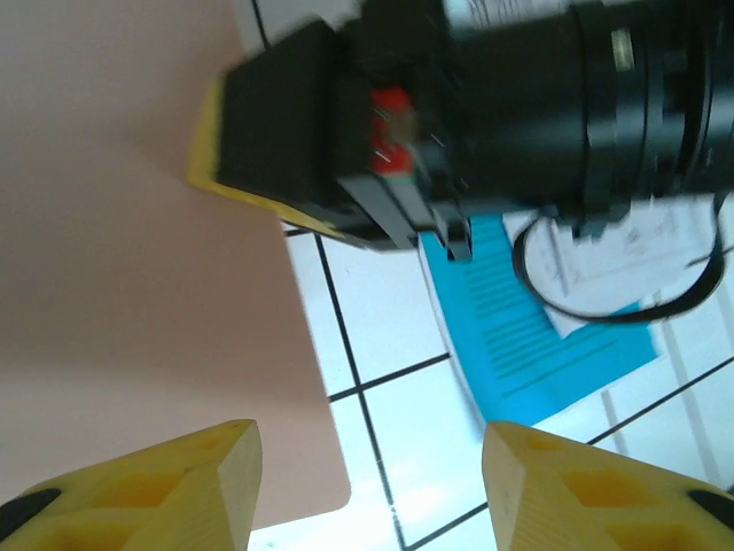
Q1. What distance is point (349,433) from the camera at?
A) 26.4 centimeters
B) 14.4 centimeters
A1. A) 26.4 centimeters

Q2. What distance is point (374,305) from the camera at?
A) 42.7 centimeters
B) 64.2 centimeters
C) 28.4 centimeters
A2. C) 28.4 centimeters

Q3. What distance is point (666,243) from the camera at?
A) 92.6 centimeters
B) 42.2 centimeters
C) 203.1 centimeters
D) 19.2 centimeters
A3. B) 42.2 centimeters

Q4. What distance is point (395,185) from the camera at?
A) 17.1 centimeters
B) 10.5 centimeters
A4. B) 10.5 centimeters

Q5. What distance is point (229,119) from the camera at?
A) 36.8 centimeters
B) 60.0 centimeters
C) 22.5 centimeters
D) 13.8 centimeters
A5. D) 13.8 centimeters

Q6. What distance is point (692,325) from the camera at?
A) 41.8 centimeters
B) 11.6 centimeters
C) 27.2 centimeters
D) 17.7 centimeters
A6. A) 41.8 centimeters

